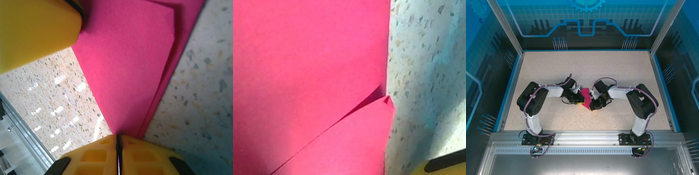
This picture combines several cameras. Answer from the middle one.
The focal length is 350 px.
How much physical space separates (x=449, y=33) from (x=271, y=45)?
0.10 m

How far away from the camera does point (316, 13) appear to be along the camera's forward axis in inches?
3.00

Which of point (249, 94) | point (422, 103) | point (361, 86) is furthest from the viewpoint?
point (422, 103)

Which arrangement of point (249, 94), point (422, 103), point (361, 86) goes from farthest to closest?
1. point (422, 103)
2. point (361, 86)
3. point (249, 94)

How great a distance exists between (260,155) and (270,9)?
3.2 cm

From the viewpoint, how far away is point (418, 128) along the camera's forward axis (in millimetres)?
156

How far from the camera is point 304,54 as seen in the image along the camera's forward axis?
0.08 meters

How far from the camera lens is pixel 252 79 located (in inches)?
2.65

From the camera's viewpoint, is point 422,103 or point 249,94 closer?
point 249,94

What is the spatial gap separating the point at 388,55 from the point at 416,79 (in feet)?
0.09

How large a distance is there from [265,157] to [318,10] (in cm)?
3.5

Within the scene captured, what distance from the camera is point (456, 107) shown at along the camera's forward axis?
192 mm

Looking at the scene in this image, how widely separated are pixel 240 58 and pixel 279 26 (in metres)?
0.01

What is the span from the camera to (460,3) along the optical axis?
14.7 cm

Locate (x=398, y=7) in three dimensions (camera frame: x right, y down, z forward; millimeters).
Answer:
(14, -24, 108)

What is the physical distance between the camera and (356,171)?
11.4 cm

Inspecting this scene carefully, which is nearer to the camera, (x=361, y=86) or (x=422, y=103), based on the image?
(x=361, y=86)

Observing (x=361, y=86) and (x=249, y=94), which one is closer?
(x=249, y=94)

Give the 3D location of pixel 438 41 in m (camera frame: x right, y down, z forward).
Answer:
(0.033, -0.017, 0.141)

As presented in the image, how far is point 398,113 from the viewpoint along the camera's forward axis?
5.30 inches

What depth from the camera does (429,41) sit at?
13.5cm

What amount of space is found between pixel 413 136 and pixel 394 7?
2.67 inches

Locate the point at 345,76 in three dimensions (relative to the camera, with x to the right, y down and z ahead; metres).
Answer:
(-0.001, -0.003, 0.093)
